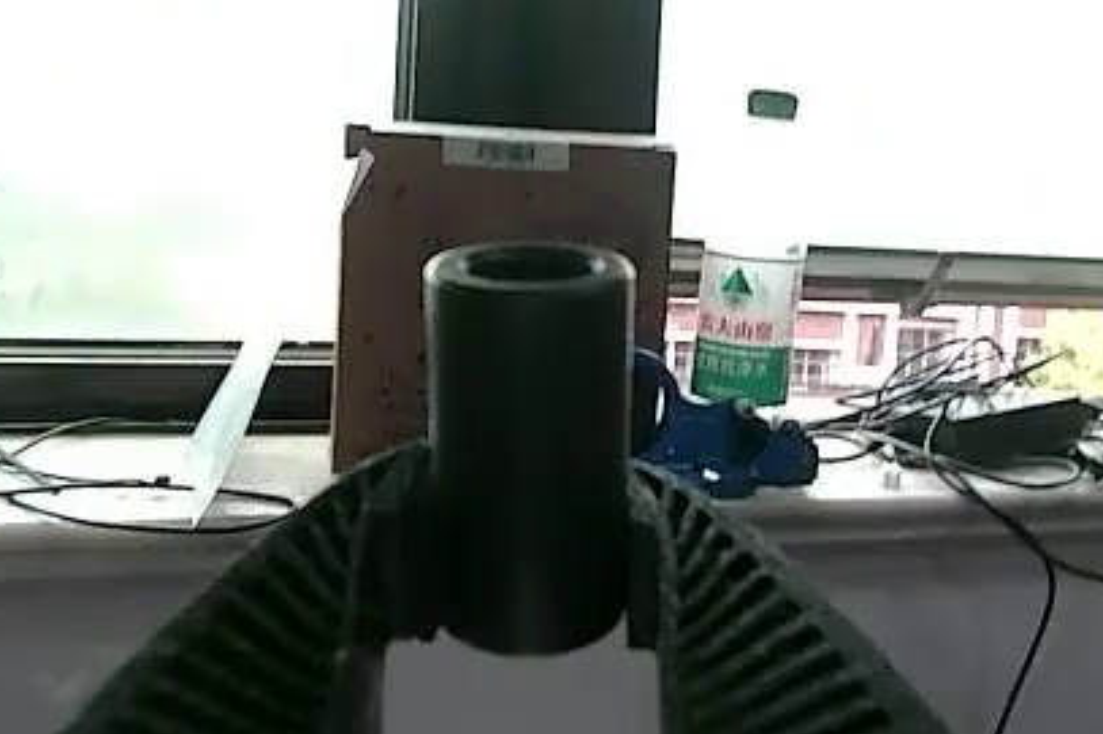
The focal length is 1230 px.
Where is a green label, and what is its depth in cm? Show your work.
Position in the image: (727, 369)
Endpoints: (695, 368), (786, 377)
Size in the image = √((786 - 695)² + (377 - 368)²) = 91 px
Physical size ≈ 5.7 cm
Depth = focal length · physical size / size in the image = 1230 · 5.7 / 91 = 77.0 cm
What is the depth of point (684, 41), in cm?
88.0
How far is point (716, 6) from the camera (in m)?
0.882
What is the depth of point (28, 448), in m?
0.695
